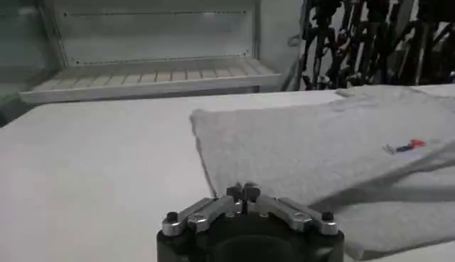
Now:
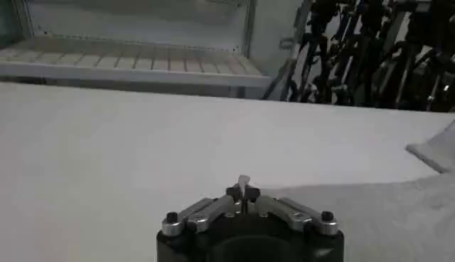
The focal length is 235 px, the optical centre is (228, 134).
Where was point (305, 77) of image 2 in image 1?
[317, 70]
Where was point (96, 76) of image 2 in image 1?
[123, 93]
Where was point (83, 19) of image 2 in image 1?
[107, 46]
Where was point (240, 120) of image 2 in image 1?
[253, 111]
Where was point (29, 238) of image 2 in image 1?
[96, 205]
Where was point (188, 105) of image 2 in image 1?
[206, 103]
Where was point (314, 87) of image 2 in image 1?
[327, 79]
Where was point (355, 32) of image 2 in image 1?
[362, 19]
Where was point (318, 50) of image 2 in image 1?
[326, 42]
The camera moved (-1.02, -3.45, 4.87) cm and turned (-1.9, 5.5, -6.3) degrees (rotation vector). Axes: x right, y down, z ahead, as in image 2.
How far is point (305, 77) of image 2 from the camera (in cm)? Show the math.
Match in image 1: (317, 70)
Lens distortion: small
Corrected for the turn = (317, 70) rotated by (1.9, -5.5, 6.3) degrees = (299, 73)
Disparity in x = 299 − 305 = -6 px, too small to triangulate
Depth ≈ 102.5 cm
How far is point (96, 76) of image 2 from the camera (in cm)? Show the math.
Match in image 1: (123, 93)
Lens distortion: small
Corrected for the turn = (123, 93) rotated by (1.9, -5.5, 6.3) degrees = (100, 69)
Disparity in y = 69 − 76 = -7 px, too small to triangulate
Depth ≈ 74.9 cm
